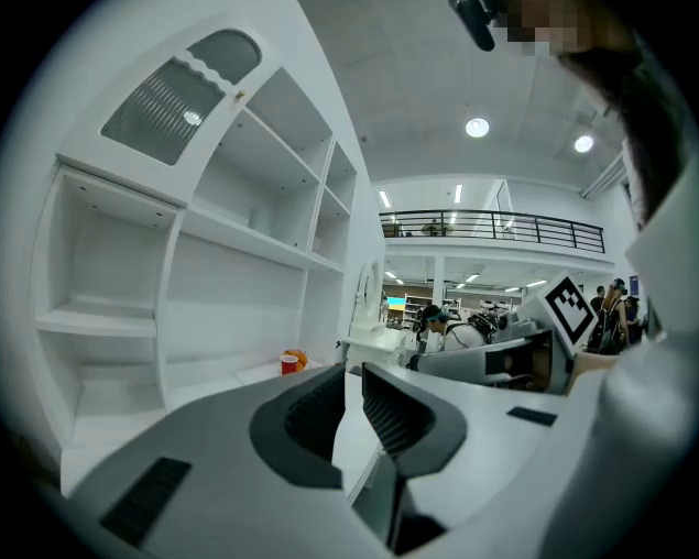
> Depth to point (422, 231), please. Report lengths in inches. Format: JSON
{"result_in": 172.8}
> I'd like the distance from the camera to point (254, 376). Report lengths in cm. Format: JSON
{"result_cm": 55.2}
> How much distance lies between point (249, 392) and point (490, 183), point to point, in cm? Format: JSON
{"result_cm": 661.5}
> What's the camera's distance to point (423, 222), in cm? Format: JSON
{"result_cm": 436.8}
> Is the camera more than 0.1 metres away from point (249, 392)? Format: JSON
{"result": false}
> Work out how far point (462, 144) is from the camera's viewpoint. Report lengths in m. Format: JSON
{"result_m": 3.274}
